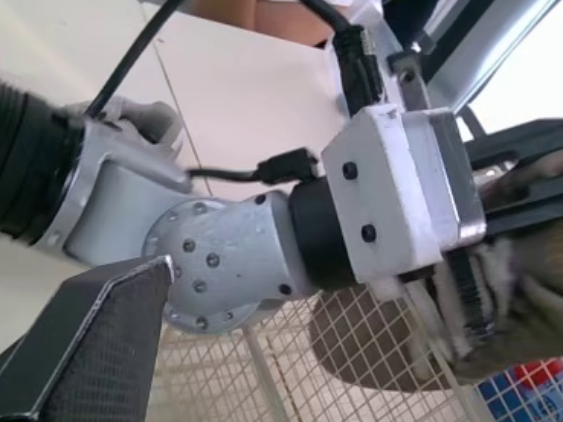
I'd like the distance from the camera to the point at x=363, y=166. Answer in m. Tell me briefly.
The point at x=363, y=166 is at a depth of 0.172 meters.
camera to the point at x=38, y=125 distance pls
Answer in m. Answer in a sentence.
The distance between the camera and the point at x=38, y=125 comes out to 0.226 meters.
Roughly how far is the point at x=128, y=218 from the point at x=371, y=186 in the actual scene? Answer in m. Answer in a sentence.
The segment joining the point at x=128, y=218 and the point at x=371, y=186 has a length of 0.113 meters.
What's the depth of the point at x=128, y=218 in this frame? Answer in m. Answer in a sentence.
By my estimate, the point at x=128, y=218 is 0.243 meters from the camera.
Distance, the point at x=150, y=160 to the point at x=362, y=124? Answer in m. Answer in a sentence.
Taking depth into account, the point at x=150, y=160 and the point at x=362, y=124 are 0.110 meters apart.
